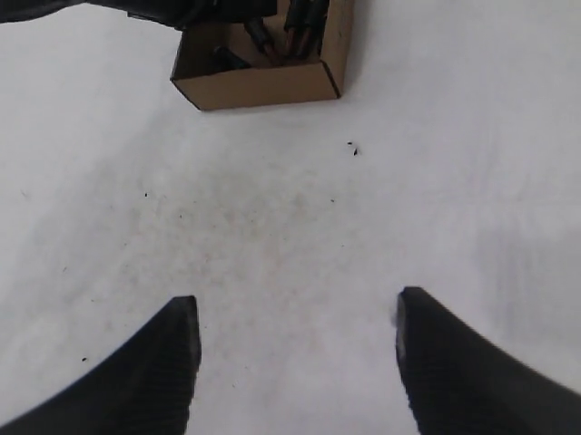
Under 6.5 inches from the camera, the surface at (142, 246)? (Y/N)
N
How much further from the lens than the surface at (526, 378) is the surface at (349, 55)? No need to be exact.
13 inches
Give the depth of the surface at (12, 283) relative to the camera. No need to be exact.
17 inches
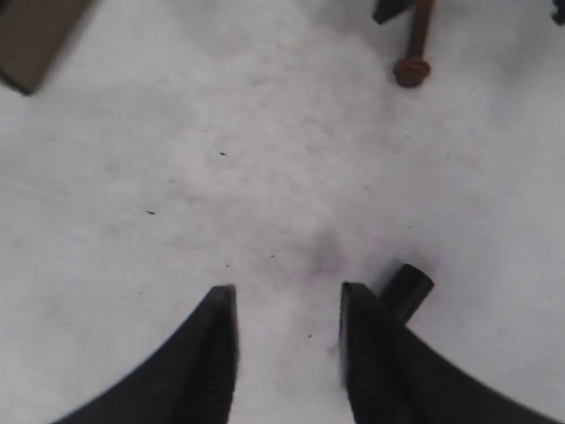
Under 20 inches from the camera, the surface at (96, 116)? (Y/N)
Y
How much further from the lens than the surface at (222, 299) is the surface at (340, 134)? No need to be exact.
5 inches
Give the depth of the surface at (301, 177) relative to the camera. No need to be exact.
9 inches
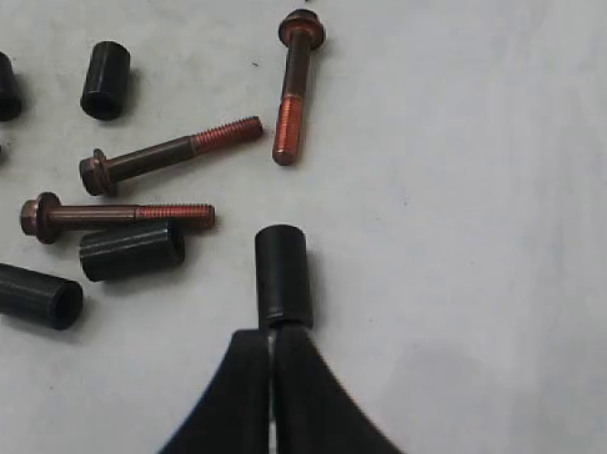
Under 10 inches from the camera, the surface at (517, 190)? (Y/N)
Y
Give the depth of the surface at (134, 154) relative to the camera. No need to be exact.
9 inches
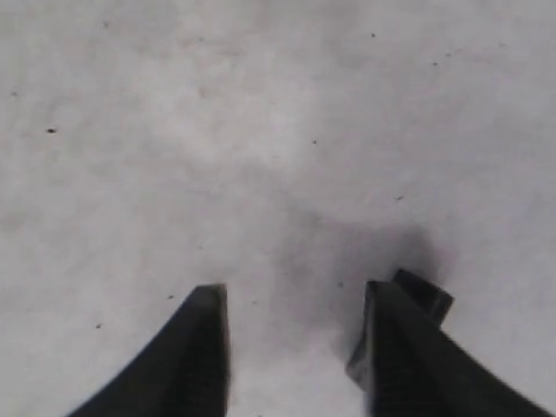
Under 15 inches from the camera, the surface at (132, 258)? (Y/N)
Y
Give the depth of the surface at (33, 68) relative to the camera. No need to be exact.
7 inches
